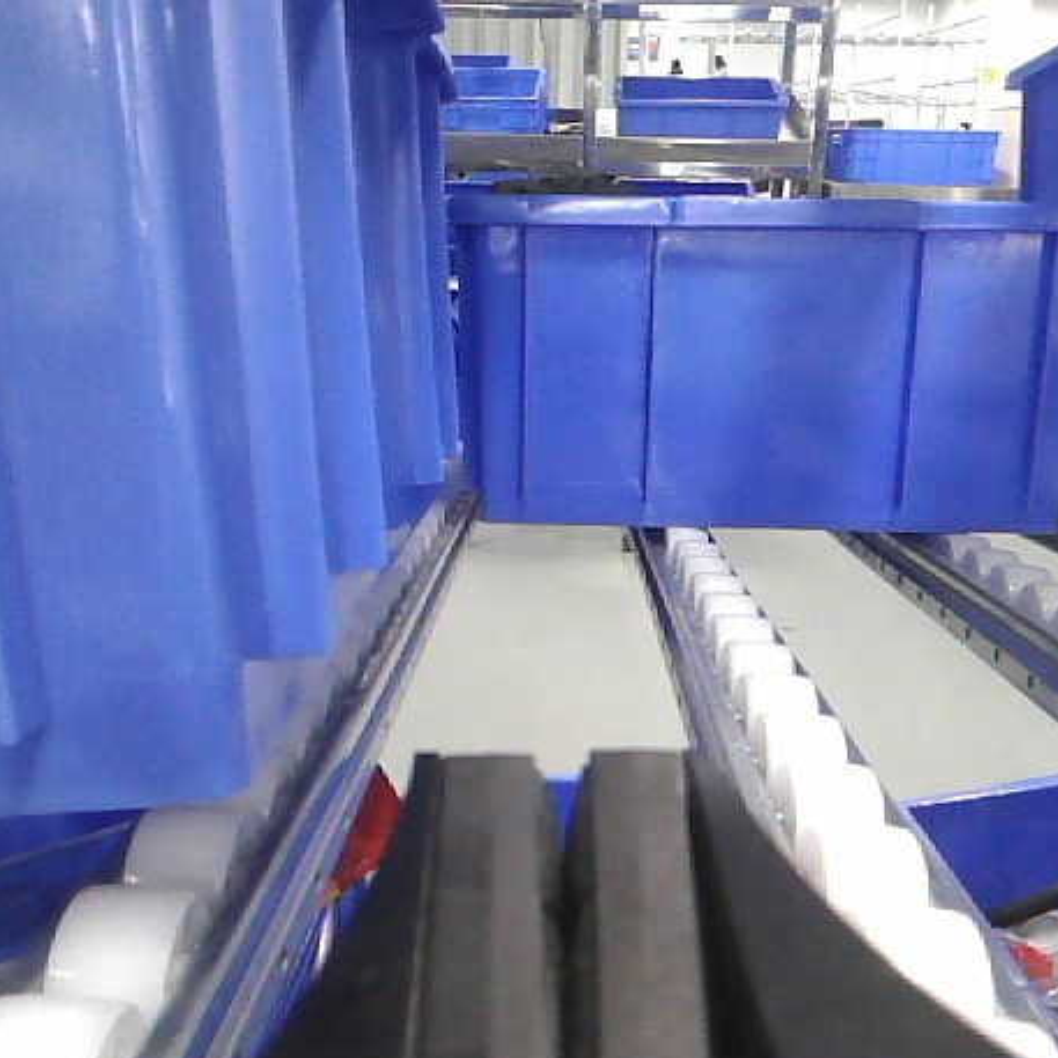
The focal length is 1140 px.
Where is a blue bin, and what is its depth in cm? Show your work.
Location: (698, 359)
Edge pixels: (786, 527), (791, 203)
Size in pixels = √((791 − 786)² + (527 − 203)²) = 324 px
Physical size ≈ 16.6 cm
Depth = focal length × physical size / size in pixels = 1140 × 16.6 / 324 = 58.4 cm
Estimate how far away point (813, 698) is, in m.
0.387
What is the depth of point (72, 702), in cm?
20.9
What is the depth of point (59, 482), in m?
0.200
